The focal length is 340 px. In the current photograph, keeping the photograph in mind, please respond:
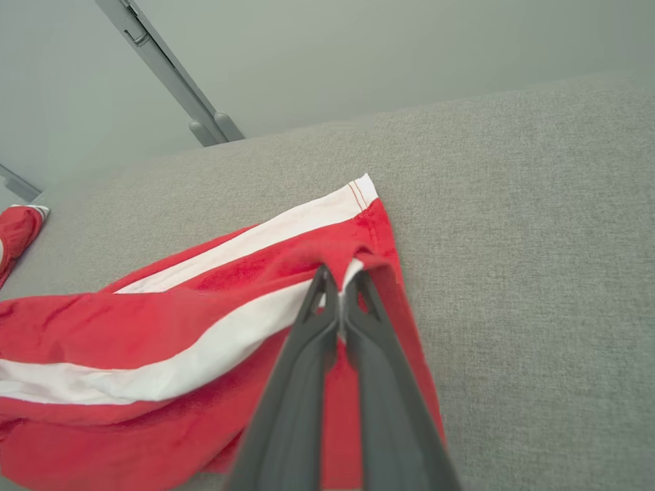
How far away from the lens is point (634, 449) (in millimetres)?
134

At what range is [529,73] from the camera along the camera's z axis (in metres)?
0.514

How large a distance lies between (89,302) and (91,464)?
101mm

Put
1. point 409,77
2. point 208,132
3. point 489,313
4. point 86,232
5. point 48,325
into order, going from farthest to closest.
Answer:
1. point 208,132
2. point 409,77
3. point 86,232
4. point 48,325
5. point 489,313

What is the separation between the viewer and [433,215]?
23.1 centimetres

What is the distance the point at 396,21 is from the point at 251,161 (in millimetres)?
337

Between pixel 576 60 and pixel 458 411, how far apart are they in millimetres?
563

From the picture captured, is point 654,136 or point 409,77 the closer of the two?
point 654,136

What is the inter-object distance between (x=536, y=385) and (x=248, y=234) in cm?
21.2

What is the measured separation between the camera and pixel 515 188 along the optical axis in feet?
0.723

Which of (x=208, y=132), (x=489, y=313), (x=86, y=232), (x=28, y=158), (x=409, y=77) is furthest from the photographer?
(x=28, y=158)

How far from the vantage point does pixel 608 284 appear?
0.559 ft

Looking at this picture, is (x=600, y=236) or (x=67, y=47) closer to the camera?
(x=600, y=236)

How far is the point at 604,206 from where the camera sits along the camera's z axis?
0.193m

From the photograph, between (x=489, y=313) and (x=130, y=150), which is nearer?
(x=489, y=313)

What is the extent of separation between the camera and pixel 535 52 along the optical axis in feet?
1.595

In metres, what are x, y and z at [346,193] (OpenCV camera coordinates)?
(0.015, -0.040, 0.258)

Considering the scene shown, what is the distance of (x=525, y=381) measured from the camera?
0.161m

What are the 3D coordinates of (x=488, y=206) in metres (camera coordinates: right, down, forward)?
(0.105, -0.025, 0.219)

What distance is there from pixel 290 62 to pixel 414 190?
18.19 inches

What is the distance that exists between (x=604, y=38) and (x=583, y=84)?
1.023 feet

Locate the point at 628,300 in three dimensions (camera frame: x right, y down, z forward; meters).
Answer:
(0.150, 0.027, 0.163)

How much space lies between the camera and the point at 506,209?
0.702 ft
